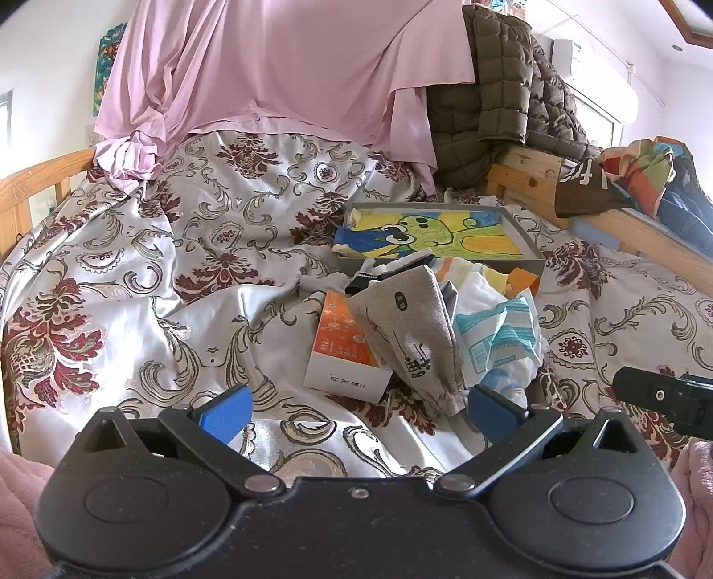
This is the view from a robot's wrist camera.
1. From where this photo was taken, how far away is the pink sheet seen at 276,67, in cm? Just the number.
88.5
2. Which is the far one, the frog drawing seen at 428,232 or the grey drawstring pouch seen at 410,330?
frog drawing
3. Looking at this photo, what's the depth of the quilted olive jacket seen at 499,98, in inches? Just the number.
28.3
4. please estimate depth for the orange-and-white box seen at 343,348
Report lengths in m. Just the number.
0.314
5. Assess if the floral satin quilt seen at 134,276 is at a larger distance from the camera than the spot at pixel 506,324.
Yep
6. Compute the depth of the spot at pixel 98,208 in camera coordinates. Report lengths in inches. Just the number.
17.1
